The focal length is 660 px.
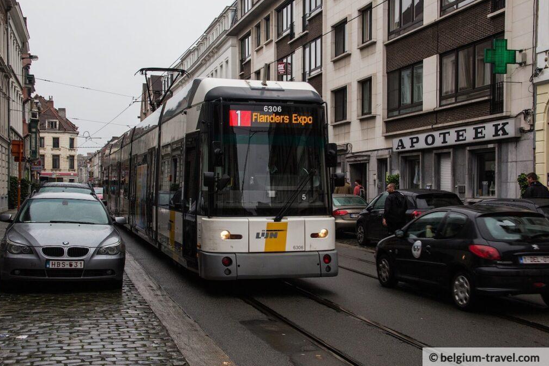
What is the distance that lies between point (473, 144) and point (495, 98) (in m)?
1.96

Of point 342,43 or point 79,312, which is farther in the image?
point 342,43

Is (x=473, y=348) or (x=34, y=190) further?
(x=34, y=190)

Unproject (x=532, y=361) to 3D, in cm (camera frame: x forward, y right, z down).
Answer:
(617, 242, 168)

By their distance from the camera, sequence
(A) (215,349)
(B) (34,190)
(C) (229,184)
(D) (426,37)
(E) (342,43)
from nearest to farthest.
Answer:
(A) (215,349), (C) (229,184), (B) (34,190), (D) (426,37), (E) (342,43)

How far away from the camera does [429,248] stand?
31.8 feet

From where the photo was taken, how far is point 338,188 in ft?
81.3

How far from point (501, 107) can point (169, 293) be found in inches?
525

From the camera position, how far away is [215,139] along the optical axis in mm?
9633

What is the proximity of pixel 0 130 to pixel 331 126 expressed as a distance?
20809 millimetres

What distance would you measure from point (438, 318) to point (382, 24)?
822 inches

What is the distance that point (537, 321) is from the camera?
8.11 m

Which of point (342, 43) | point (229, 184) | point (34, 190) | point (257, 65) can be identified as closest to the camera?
point (229, 184)

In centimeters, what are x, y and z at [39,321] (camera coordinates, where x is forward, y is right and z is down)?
(742, -265, 156)

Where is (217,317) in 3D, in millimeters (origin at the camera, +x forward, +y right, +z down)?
(8280, -714, 1699)

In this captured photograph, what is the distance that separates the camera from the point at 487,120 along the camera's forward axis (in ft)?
66.2

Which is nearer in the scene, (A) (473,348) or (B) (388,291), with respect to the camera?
(A) (473,348)

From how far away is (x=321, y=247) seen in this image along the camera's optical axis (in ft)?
32.4

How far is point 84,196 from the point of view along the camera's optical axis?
11.8 m

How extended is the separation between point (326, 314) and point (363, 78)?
71.3 feet

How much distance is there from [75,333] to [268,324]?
89.9 inches

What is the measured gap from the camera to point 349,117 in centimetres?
3033

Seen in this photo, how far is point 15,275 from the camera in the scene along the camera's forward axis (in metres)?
9.11
